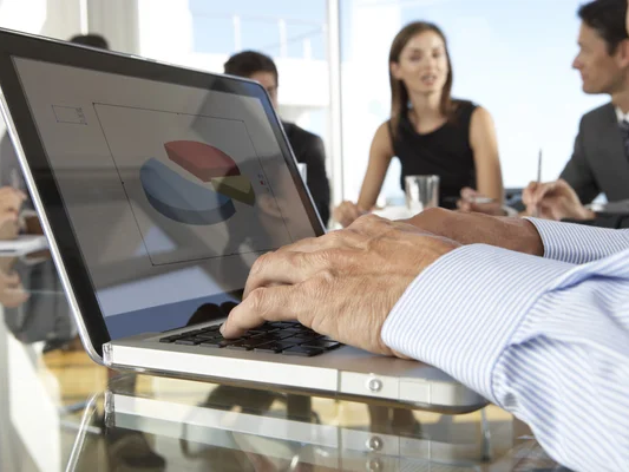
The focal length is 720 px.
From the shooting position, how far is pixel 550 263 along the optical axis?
0.35 m

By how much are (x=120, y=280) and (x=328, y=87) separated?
4674 millimetres

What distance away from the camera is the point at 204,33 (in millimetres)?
4712

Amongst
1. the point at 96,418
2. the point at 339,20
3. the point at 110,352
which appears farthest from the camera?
the point at 339,20

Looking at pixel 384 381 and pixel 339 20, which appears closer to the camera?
pixel 384 381

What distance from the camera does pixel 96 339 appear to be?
1.48 ft

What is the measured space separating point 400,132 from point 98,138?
302cm

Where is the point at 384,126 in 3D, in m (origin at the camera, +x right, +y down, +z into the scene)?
(0.33, -0.52, 3.44)

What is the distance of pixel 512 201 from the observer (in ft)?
13.7

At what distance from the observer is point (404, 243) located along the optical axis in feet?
1.32

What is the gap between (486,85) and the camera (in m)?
5.35

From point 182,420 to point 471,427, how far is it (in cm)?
14

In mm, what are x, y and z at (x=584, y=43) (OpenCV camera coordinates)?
(1311, -936, 3479)

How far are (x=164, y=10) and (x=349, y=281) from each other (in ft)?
15.2

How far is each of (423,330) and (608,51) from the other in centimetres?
342

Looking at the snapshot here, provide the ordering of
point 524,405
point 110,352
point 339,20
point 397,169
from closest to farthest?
point 524,405 → point 110,352 → point 397,169 → point 339,20

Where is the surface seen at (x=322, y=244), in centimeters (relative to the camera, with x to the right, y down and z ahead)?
(1, 1, 46)

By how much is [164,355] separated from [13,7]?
420cm

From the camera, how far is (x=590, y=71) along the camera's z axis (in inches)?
135

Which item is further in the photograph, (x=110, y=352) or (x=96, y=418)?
(x=110, y=352)

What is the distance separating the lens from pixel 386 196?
5.16 meters

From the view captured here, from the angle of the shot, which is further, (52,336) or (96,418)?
(52,336)

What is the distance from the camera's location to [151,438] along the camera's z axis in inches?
12.5
